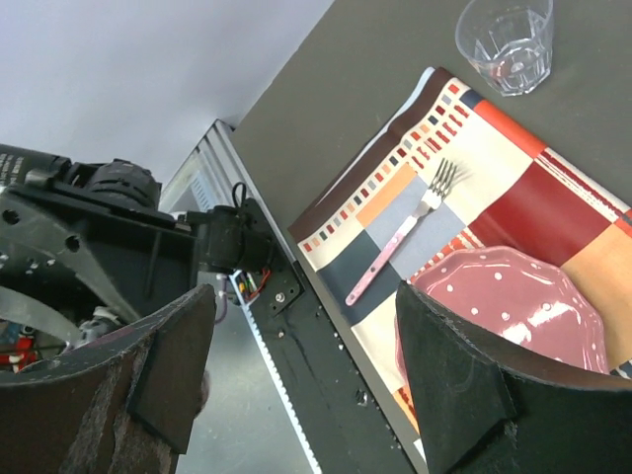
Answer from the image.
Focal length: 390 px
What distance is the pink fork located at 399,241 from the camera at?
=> Depth: 0.471 m.
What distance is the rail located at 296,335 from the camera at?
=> Depth: 0.547 m.
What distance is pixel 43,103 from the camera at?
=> Depth: 0.594 m.
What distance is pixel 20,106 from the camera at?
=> Depth: 0.582 m.
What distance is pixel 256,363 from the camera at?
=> Depth: 0.584 m.
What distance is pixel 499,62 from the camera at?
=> Depth: 0.373 m.
